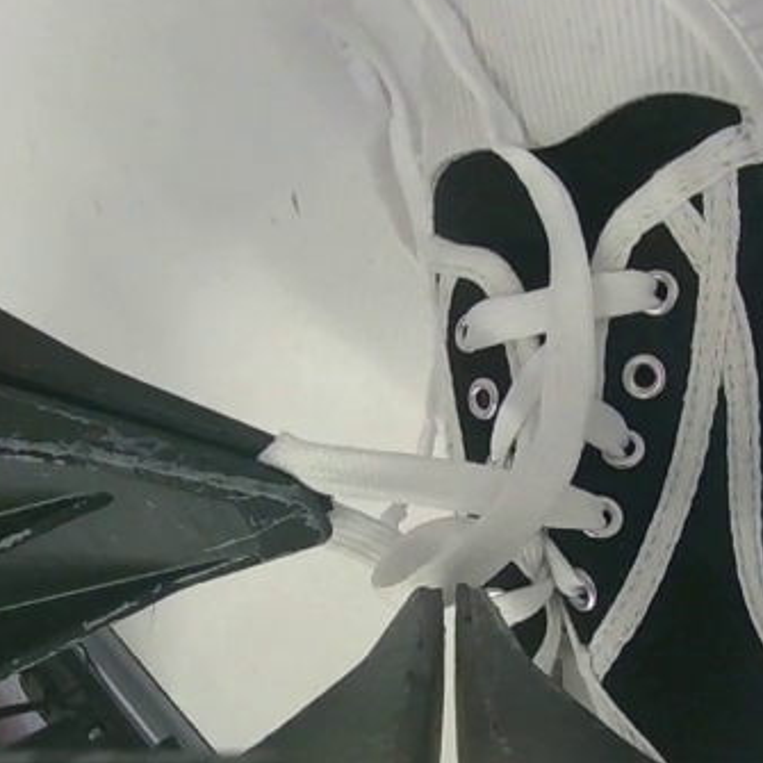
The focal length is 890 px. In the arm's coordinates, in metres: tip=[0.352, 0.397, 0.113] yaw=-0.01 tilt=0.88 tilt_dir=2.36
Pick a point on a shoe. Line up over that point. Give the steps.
Shoe: pixel (638, 160)
Going straight down, the gripper lands at: (546, 561)
Gap right in the image ≈ -0.001 m
Gap up in the image ≈ 0.073 m
Image right, in the arm's axes = (cos(yaw), sin(yaw)) = (cos(-0.01), sin(-0.01)) = (1.000, -0.010)
Image up, in the arm's axes = (-sin(yaw), cos(yaw)) = (0.010, 1.000)
Move = gap right × image right + gap up × image up = -0.001 × (1.000, -0.010) + 0.073 × (0.010, 1.000) = (0.000, 0.073) m
New position = tip + move = (0.352, 0.397) + (0.000, 0.073) = (0.352, 0.470) m
Length of the move = √(0.000² + 0.073²) = 0.073 m
Lined up before moving (within 0.02 m)? 0.073 ≥ 0.02, so no
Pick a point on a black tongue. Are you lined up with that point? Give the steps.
Black tongue: pixel (481, 201)
Going straight down, the gripper lands at: (546, 561)
Gap right in the image ≈ -0.038 m
Gap up in the image ≈ 0.066 m
Image right, in the arm's axes = (cos(yaw), sin(yaw)) = (cos(-0.01), sin(-0.01)) = (1.000, -0.010)
Image up, in the arm's axes = (-sin(yaw), cos(yaw)) = (0.010, 1.000)
Move = gap right × image right + gap up × image up = -0.038 × (1.000, -0.010) + 0.066 × (0.010, 1.000) = (-0.037, 0.066) m
New position = tip + move = (0.352, 0.397) + (-0.037, 0.066) = (0.315, 0.463) m
Length of the move = √((-0.037)² + 0.066²) = 0.076 m
Lined up (within 0.02 m)? 0.076 ≥ 0.02, so no
